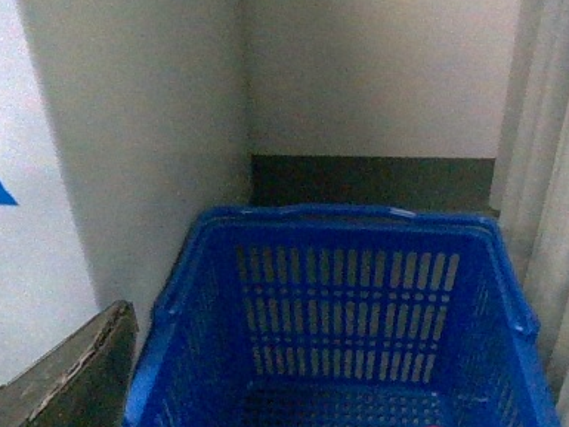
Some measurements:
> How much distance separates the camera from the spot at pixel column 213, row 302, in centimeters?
64.6
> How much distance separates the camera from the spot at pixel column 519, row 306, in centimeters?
49.2
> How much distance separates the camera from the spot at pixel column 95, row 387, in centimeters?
8.8
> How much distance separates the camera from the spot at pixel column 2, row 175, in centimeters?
34.6
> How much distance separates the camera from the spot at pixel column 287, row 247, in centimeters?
65.2
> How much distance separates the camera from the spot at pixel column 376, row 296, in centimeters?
68.1
